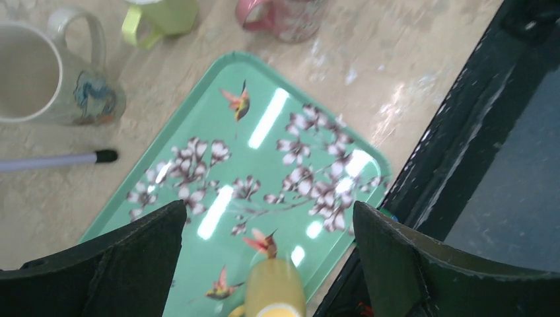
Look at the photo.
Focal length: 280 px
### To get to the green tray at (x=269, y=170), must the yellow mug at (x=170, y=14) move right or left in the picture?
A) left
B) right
B

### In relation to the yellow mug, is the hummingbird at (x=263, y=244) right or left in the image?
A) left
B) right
B

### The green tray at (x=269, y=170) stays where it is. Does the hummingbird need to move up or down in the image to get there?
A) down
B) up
B

